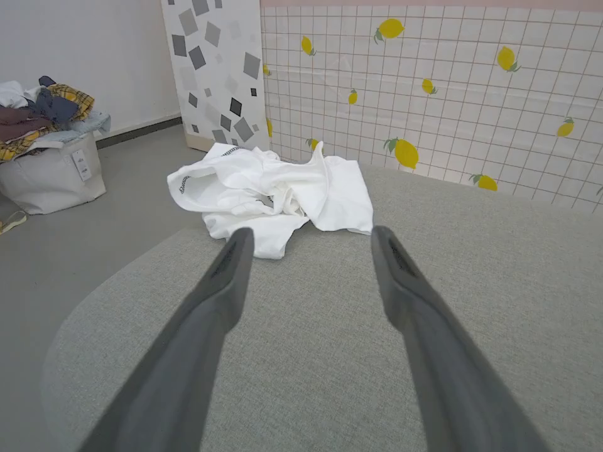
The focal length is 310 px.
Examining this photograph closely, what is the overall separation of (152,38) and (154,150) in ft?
2.026

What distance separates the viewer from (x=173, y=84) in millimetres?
1817

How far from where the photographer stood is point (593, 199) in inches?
31.55

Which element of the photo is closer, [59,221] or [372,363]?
[372,363]

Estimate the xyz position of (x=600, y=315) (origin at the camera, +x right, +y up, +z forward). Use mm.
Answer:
(256, -77, 258)

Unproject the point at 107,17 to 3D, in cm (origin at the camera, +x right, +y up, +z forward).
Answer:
(-94.1, 100.7, 141.1)

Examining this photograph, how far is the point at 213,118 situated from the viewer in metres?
1.400

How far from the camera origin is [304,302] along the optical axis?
283 mm

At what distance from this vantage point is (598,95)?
0.697 meters

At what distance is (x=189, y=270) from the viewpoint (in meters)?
0.335

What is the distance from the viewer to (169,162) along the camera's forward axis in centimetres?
153.2

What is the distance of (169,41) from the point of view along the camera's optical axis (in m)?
1.306

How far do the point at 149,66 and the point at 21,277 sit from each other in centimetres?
130.9

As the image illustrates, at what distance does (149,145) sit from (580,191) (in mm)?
1907

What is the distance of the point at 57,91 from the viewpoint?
1007 millimetres

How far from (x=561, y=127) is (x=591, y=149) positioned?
90 mm

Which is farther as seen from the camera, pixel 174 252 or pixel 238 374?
pixel 174 252

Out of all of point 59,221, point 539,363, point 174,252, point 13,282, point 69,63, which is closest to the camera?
point 539,363

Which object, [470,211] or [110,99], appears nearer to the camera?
[470,211]

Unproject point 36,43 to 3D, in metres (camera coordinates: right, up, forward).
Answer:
(-1.134, 0.780, 1.233)

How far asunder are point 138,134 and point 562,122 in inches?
76.31

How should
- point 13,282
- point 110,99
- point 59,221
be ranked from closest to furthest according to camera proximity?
1. point 13,282
2. point 59,221
3. point 110,99

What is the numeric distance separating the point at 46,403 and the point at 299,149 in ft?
3.669
